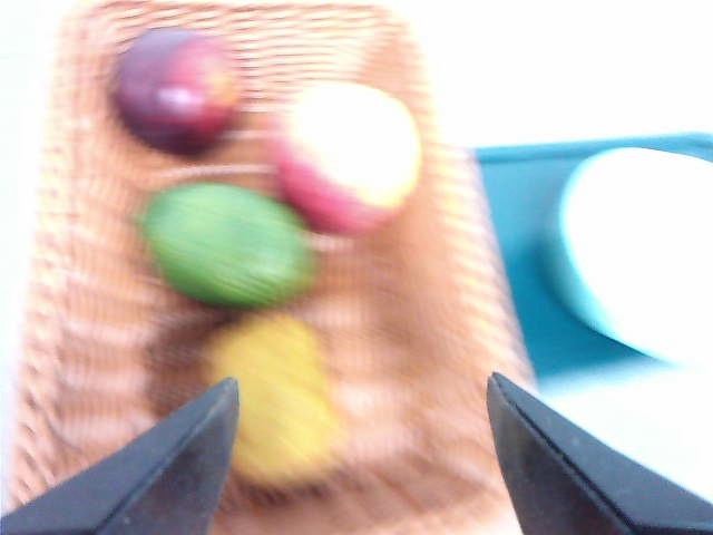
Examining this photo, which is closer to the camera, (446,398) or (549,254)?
(446,398)

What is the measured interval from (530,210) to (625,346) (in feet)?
0.336

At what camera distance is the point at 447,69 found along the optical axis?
0.368m

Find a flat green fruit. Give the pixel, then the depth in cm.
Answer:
(228, 244), 22.5 cm

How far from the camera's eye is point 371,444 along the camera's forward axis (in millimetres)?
256

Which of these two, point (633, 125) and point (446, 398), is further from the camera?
point (633, 125)

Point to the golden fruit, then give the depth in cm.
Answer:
[273,406], 20.9 cm

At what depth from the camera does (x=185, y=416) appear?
10.1 centimetres

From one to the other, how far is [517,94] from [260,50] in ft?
0.624

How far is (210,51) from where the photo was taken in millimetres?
255

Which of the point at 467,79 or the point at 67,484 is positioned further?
the point at 467,79

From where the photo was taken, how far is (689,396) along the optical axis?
0.308m

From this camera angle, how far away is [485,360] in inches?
8.81

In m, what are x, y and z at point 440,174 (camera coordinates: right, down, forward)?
(0.038, -0.047, 0.256)

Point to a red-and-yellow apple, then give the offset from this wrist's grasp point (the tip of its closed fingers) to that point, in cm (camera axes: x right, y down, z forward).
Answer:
(351, 155), offset (-0.7, -8.2, 11.1)

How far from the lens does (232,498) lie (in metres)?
0.233

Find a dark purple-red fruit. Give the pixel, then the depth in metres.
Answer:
[173,90], 0.241 metres

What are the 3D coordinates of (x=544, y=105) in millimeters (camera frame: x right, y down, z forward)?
(132, -120, 373)

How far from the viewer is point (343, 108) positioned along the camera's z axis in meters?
0.241

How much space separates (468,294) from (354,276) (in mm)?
75

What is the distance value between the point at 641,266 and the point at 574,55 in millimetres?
184
